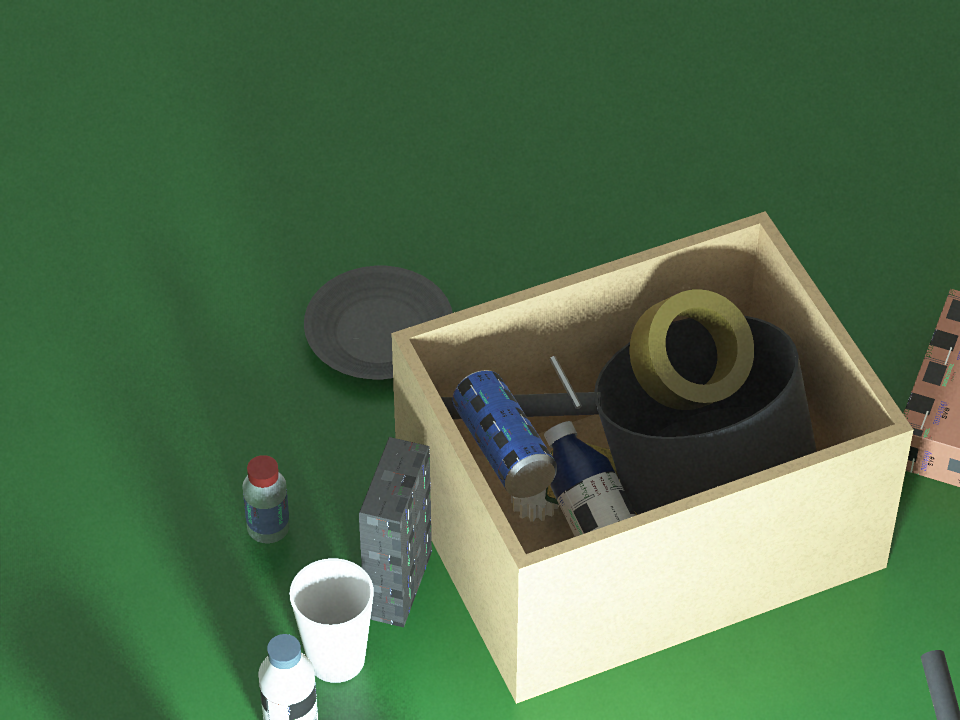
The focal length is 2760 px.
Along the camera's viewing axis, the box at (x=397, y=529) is two hundred fifty-five centimetres out.
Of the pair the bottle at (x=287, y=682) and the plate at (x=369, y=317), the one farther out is the plate.
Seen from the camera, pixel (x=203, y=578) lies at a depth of two hundred seventy-one centimetres.
